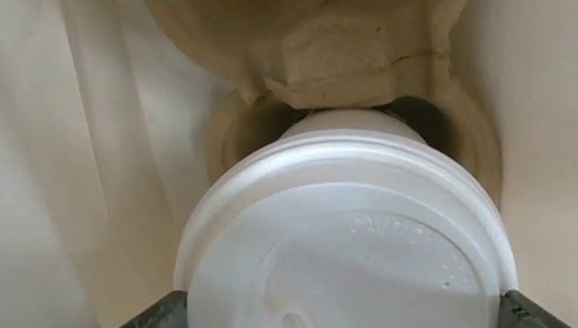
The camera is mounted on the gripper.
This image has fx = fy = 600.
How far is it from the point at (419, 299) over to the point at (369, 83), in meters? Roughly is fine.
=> 0.08 meters.
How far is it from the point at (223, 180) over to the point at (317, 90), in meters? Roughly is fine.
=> 0.07 meters.
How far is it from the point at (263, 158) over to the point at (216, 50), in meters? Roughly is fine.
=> 0.08 meters.
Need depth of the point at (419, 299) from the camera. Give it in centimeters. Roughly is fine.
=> 14 centimeters.
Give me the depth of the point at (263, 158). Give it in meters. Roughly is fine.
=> 0.14 meters.
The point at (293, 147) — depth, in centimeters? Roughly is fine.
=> 14 centimeters.
